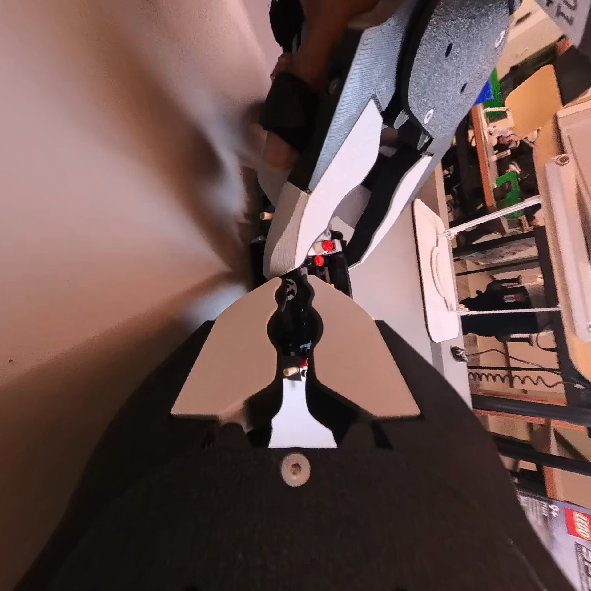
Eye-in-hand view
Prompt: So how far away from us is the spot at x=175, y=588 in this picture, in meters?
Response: Approximately 0.037 meters.

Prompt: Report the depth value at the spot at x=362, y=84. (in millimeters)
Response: Approximately 86 millimeters.

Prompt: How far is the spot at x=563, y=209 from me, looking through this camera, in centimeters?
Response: Approximately 27.7 centimeters.

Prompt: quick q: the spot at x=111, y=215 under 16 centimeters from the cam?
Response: Yes.

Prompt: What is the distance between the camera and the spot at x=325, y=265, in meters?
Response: Approximately 0.175 meters.

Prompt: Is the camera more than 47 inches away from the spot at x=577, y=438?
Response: Yes.

